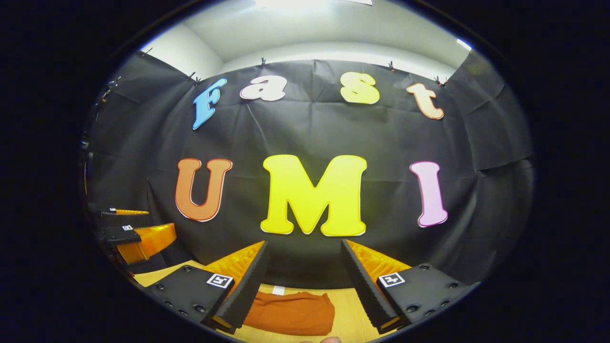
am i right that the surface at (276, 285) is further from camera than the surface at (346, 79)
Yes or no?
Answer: No.
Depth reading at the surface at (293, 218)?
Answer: Maybe 0.481 meters.
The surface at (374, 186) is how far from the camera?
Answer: Somewhere near 0.483 meters.
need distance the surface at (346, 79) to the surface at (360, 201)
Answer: I get 0.696 meters.
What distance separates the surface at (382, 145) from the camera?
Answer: The depth is 0.530 meters.
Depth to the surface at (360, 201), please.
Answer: About 0.474 meters from the camera.
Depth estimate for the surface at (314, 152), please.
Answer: About 0.539 meters.
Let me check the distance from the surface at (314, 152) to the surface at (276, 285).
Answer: I'd say 0.641 meters.
